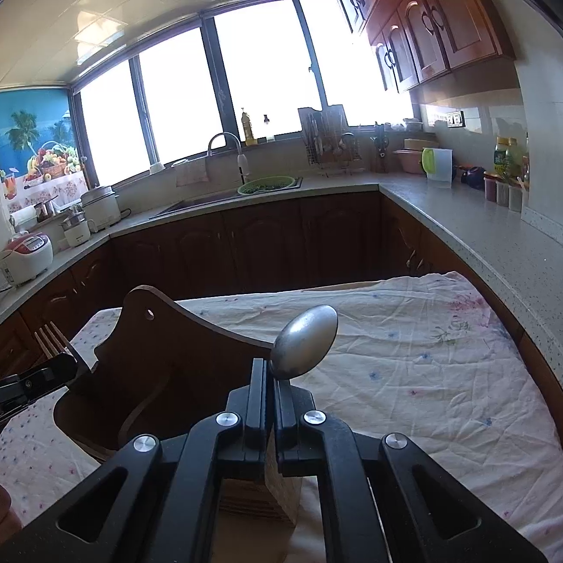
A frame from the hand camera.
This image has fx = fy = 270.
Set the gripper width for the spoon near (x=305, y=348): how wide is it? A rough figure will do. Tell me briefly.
Somewhere near 2cm.
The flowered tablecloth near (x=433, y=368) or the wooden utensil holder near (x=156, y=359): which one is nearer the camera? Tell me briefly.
Closer: the wooden utensil holder
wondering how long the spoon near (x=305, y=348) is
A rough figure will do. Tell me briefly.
Around 4cm, longest side.
